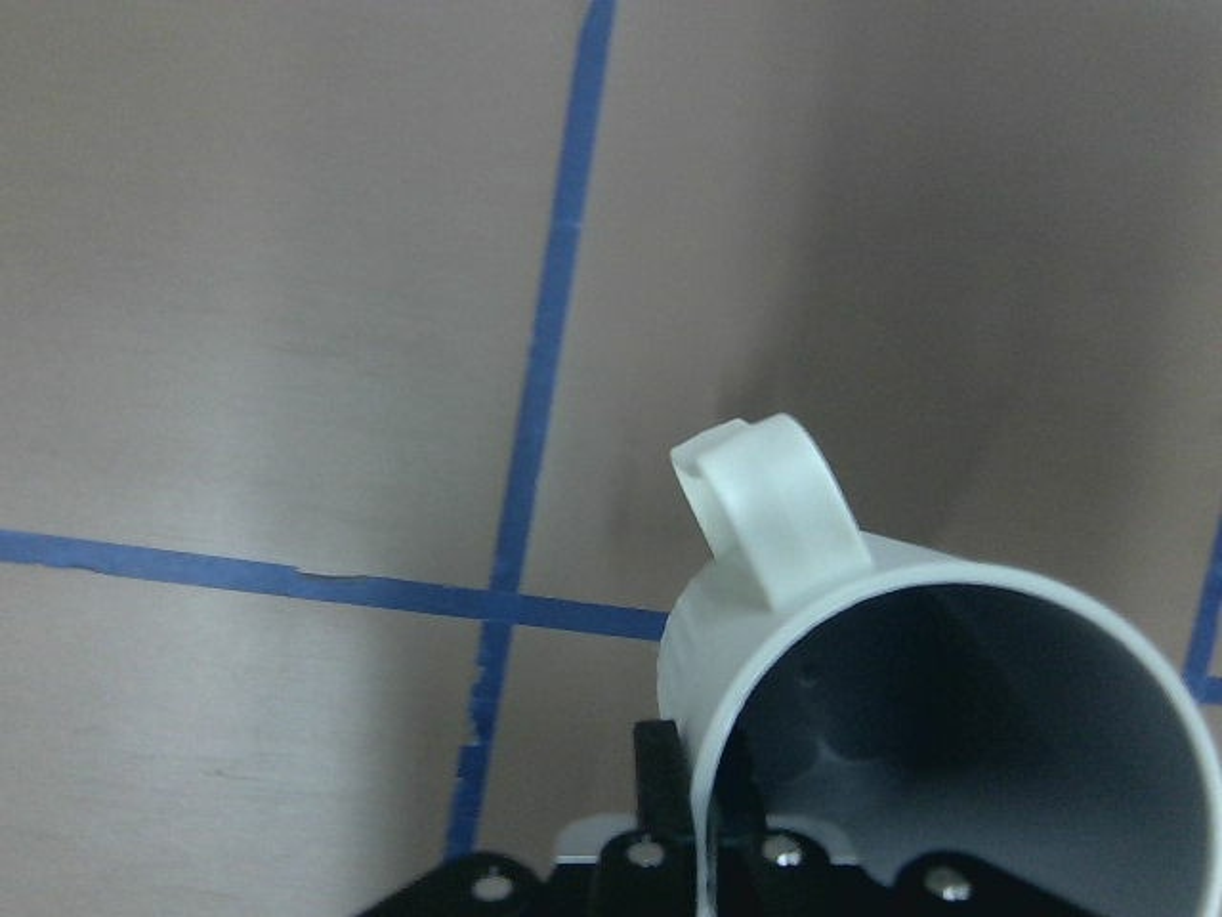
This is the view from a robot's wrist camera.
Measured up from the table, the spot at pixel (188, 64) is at 0 millimeters.
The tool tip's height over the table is 130 millimeters.
